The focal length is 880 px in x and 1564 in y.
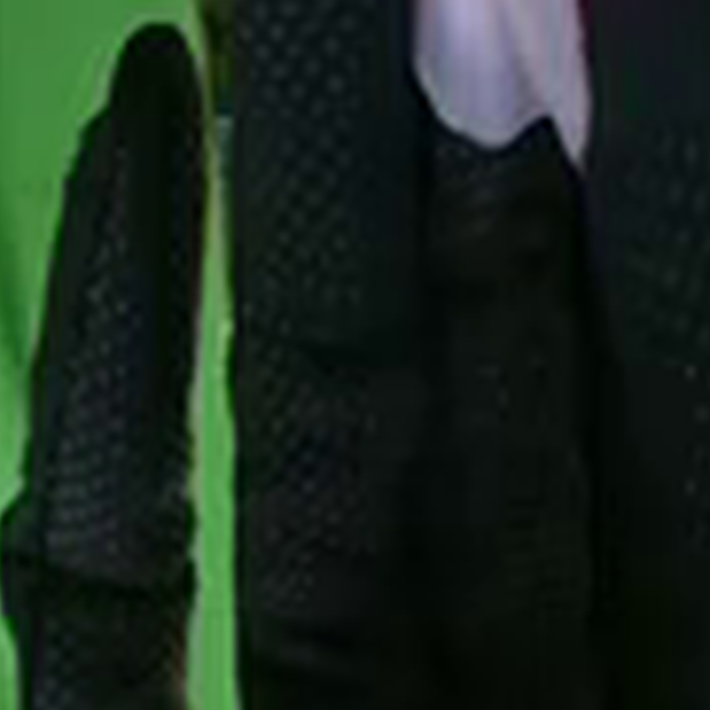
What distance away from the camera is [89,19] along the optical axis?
1367 millimetres

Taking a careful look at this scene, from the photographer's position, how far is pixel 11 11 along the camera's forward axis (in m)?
1.285

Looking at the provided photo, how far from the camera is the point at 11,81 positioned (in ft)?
4.196

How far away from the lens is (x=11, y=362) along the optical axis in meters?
1.251

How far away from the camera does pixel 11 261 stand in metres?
1.263
